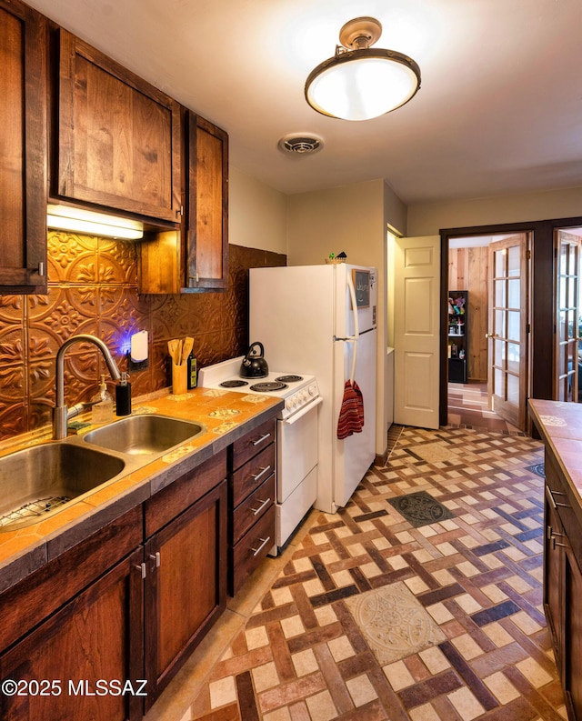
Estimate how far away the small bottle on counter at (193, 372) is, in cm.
231.4
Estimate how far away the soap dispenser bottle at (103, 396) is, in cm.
169.0
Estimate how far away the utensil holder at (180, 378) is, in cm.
222.9
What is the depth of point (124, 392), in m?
1.777
